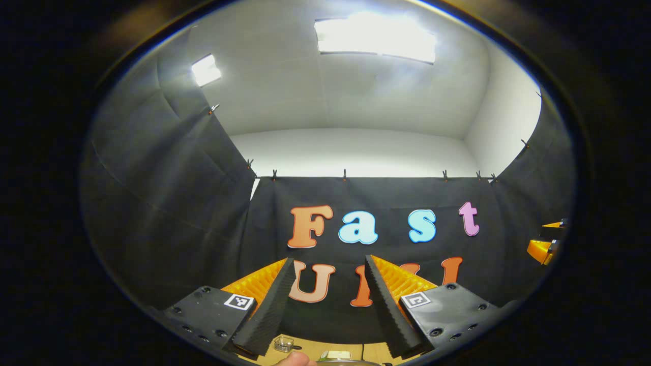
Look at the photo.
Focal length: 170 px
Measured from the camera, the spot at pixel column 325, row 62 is 0.668 m away.
